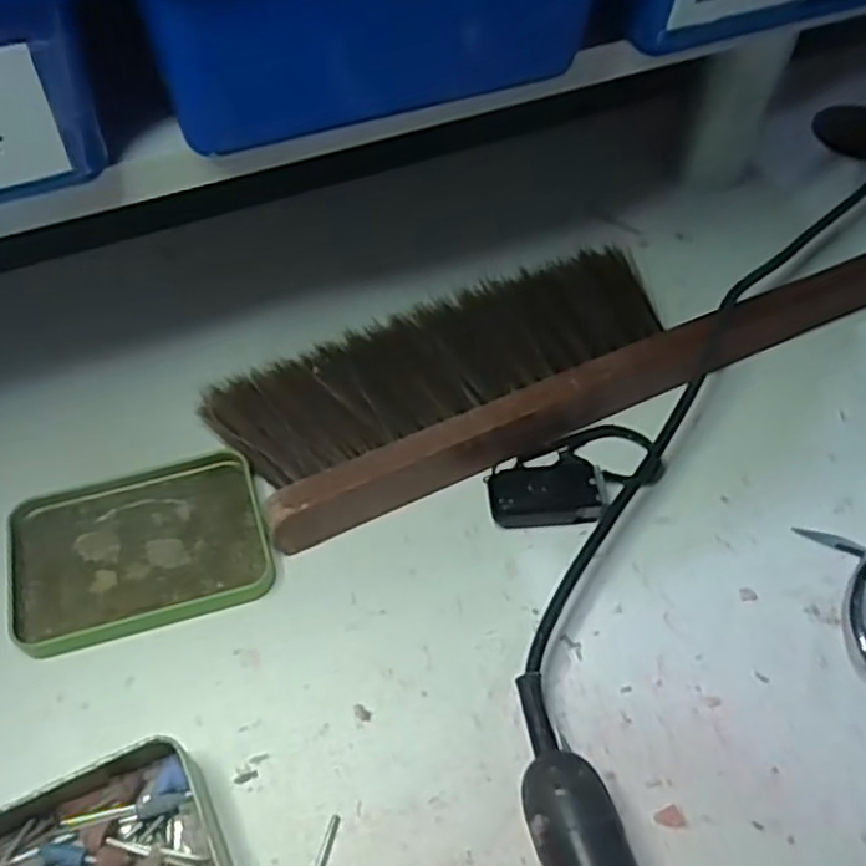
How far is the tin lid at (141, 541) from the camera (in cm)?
32.3
